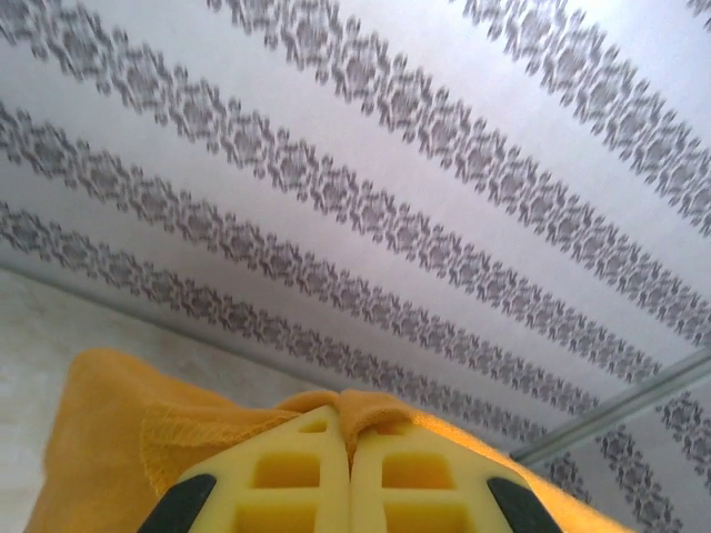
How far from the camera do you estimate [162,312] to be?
2.163 ft

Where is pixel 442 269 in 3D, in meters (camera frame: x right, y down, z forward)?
(0.138, -0.001, 0.639)

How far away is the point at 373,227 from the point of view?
583mm

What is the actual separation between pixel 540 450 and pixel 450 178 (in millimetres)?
747

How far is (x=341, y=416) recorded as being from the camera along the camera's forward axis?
8.4 centimetres

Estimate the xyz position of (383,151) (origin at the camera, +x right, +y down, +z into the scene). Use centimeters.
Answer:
(4.2, -13.9, 51.3)

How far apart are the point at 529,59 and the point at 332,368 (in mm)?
550

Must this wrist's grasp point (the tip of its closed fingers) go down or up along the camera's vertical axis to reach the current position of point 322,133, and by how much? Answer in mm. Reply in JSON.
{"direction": "up", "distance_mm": 188}

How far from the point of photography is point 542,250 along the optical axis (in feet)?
2.048

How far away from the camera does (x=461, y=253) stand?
62.1cm

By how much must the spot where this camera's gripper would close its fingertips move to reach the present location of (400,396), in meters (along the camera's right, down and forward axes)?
(0.100, 0.210, 0.748)

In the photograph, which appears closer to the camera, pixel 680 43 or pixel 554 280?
pixel 680 43

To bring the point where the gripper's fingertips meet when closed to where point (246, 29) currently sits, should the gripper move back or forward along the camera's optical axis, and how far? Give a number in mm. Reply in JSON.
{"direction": "forward", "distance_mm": 326}

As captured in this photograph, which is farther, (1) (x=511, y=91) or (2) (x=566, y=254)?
(2) (x=566, y=254)

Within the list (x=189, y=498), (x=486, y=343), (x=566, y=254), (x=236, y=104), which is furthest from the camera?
(x=486, y=343)

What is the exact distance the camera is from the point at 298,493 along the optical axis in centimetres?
6.1

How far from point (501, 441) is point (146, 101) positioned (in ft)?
3.119

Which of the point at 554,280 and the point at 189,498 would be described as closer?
the point at 189,498

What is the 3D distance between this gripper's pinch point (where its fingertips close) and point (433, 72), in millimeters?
446

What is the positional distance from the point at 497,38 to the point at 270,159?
0.896 ft

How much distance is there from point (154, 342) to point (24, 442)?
20.2 centimetres

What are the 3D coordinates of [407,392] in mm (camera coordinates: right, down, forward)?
(113, 234, 835)

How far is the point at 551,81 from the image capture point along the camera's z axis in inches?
18.46

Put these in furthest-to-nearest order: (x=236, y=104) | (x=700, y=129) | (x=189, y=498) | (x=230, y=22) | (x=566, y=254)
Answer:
(x=566, y=254), (x=700, y=129), (x=236, y=104), (x=230, y=22), (x=189, y=498)

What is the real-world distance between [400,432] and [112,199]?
55.3cm

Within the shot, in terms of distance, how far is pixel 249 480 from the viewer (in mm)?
65

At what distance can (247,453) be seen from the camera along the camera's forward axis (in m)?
0.071
